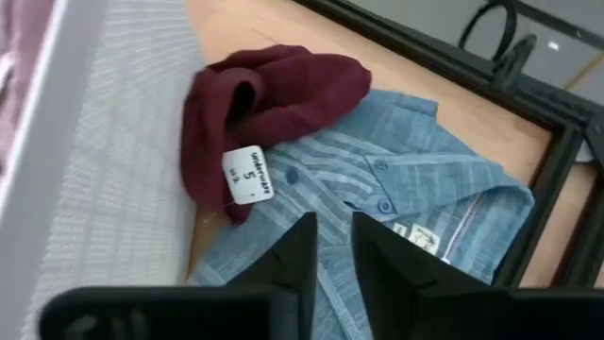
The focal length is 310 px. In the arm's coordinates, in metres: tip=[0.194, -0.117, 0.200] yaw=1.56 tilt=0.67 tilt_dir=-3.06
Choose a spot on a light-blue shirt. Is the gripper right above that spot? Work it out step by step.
Light-blue shirt: at (396, 197)
Going straight down, the gripper lands at: (330, 249)
Offset right in the image ≈ 0.058 m
Offset up in the image ≈ 0.043 m
Image right, in the arm's axes = (cos(yaw), sin(yaw)) = (cos(1.56), sin(1.56)) = (0.011, 1.000)
Image up, in the arm's axes = (-sin(yaw), cos(yaw)) = (-1.000, 0.011)
Move = offset right × image right + offset up × image up = 0.058 × (0.011, 1.000) + 0.043 × (-1.000, 0.011) = (-0.042, 0.058) m
Target = tip + move = (0.194, -0.117) + (-0.042, 0.058) = (0.152, -0.059) m
Distance to move = √((-0.042)² + 0.058²) = 0.072 m
Lined up (within 0.02 m)? 0.072 ≥ 0.02, so no
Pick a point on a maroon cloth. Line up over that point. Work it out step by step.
Maroon cloth: at (264, 94)
Going straight down, the gripper lands at: (330, 249)
Offset right in the image ≈ -0.060 m
Offset up in the image ≈ 0.147 m
Image right, in the arm's axes = (cos(yaw), sin(yaw)) = (cos(1.56), sin(1.56)) = (0.011, 1.000)
Image up, in the arm's axes = (-sin(yaw), cos(yaw)) = (-1.000, 0.011)
Move = offset right × image right + offset up × image up = -0.060 × (0.011, 1.000) + 0.147 × (-1.000, 0.011) = (-0.148, -0.058) m
Target = tip + move = (0.194, -0.117) + (-0.148, -0.058) = (0.046, -0.175) m
Distance to move = √((-0.148)² + (-0.058)²) = 0.159 m
Lined up to begin with (within 0.02 m)? 0.159 ≥ 0.02, so no
